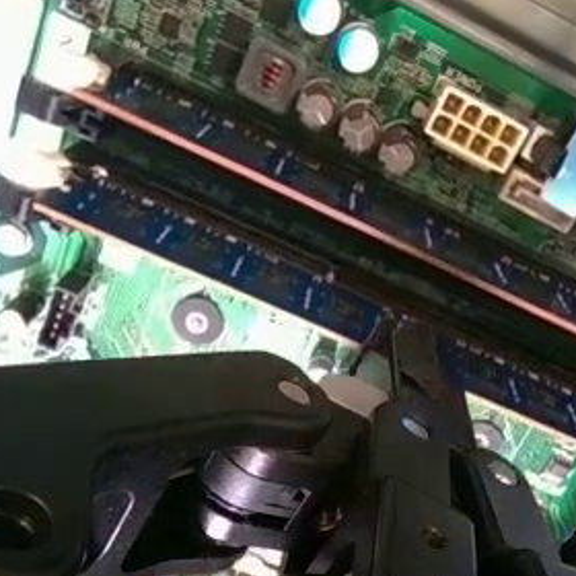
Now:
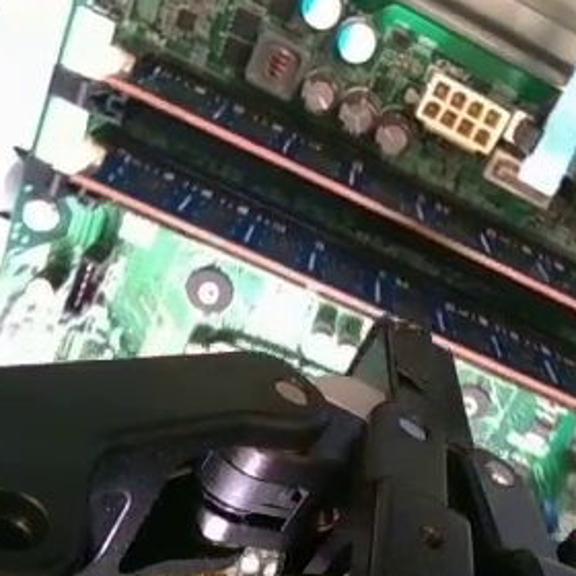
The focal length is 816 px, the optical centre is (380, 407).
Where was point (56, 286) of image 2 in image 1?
[28, 318]
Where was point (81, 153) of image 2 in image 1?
[48, 176]
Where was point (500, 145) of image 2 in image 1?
[518, 163]
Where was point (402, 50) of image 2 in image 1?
[408, 58]
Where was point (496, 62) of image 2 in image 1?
[512, 71]
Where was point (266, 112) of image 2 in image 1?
[258, 126]
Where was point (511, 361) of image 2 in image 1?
[529, 405]
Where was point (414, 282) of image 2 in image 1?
[421, 316]
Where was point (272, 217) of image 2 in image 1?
[264, 244]
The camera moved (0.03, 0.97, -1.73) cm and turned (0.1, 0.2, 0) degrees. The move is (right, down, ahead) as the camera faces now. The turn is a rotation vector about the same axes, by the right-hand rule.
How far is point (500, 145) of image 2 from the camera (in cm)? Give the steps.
In image 1: (518, 163)
Lens distortion: small
Corrected for the turn = (518, 163) rotated by (-0.1, -0.2, 0) degrees = (515, 165)
Shift in y = 165 - 145 = 20 px
Pixels from centre = 165 - 407 = -242 px
Depth = (focal length × move down - pixels from centre × move ahead) / shift = (816 × 0.97 - (-242) × (-1.73)) / 20 = (791.52 - 418.66) / 20 = 372.86 / 20 = 18.6 cm
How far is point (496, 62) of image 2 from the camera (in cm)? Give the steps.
In image 1: (512, 71)
Lens distortion: small
Corrected for the turn = (512, 71) rotated by (-0.1, -0.2, 0) degrees = (509, 73)
Shift in x = 509 - 496 = 13 px
Pixels from centre = 509 - 380 = 129 px
Depth = (focal length × move right - pixels from centre × move ahead) / shift = (816 × 0.03 - 129 × (-1.73)) / 13 = (24.48 - (-223.17)) / 13 = 247.65 / 13 = 19.1 cm
